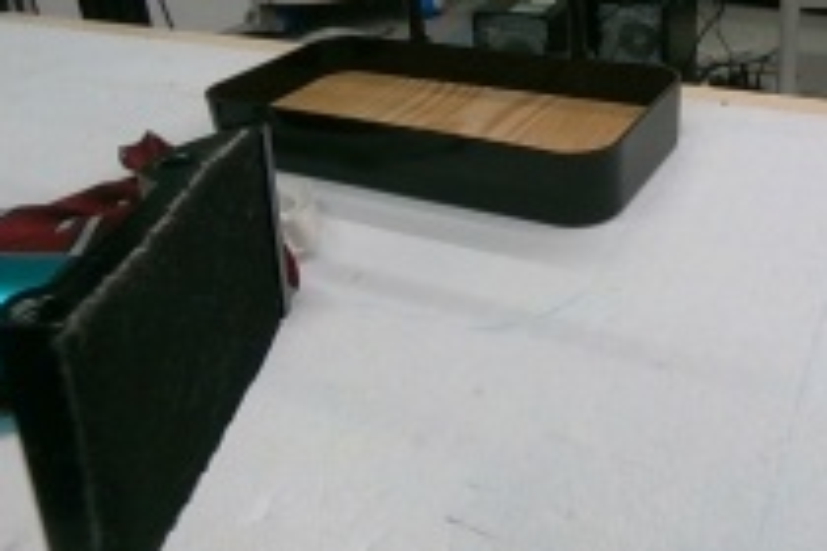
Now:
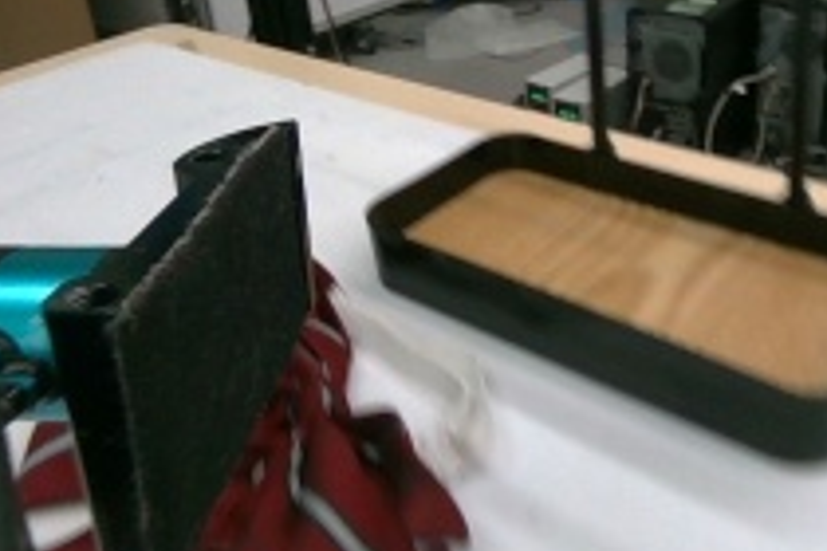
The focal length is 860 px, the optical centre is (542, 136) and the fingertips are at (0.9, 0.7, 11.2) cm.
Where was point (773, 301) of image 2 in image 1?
[560, 125]
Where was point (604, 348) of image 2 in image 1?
[425, 177]
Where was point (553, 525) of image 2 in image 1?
[374, 280]
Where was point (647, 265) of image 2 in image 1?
[459, 116]
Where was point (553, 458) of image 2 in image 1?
[376, 243]
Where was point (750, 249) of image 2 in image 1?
[546, 101]
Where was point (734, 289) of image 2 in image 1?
[529, 122]
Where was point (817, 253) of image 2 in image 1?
[600, 99]
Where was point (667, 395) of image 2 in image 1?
[476, 199]
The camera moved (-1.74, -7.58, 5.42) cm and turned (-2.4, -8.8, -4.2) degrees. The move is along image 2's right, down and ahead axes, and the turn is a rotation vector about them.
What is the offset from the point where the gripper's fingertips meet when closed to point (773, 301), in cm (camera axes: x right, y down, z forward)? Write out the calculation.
Match in image 1: (560, 125)
Lens distortion: small
Corrected for the turn = (560, 125) rotated by (2.4, 8.8, 4.2) degrees = (696, 95)
Shift in y = 95 - 301 = -206 px
Pixels from centre = 95 - 136 = -41 px
Depth = (focal length * move down - pixels from centre * move ahead) / shift = (860 * (-7.58) - (-41) * 5.42) / (-206) = (-6518.8 - (-222.22)) / (-206) = -6296.58 / (-206) = 30.6 cm
Right of the camera = (x - centre x) * depth / focal length = (773 - 542) * 30.6 / 860 = 8.2 cm
Down from the camera = (y - centre y) * depth / focal length = (301 - 136) * 30.6 / 860 = 5.9 cm
Offset = (right, down, depth) - fingertips = (8.2, 5.9, 30.6) - (0.9, 0.7, 11.2) = (7.3, 5.2, 19.4) cm
Between the fingers? no
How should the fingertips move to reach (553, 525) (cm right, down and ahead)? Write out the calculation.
Match in image 1: (374, 280)
Lens distortion: small
Corrected for the turn = (374, 280) rotated by (2.4, 8.8, 4.2) degrees = (500, 233)
Shift in y = 233 - 525 = -292 px
Pixels from centre = 233 - 136 = 97 px
Depth = (focal length * move down - pixels from centre * move ahead) / shift = (860 * (-7.58) - 97 * 5.42) / (-292) = (-6518.8 - 525.74) / (-292) = -7044.54 / (-292) = 24.1 cm
Right of the camera = (x - centre x) * depth / focal length = (553 - 542) * 24.1 / 860 = 0.3 cm
Down from the camera = (y - centre y) * depth / focal length = (525 - 136) * 24.1 / 860 = 10.9 cm
Offset = (right, down, depth) - fingertips = (0.3, 10.9, 24.1) - (0.9, 0.7, 11.2) = (-0.6, 10.2, 12.9) cm
Between the fingers? no
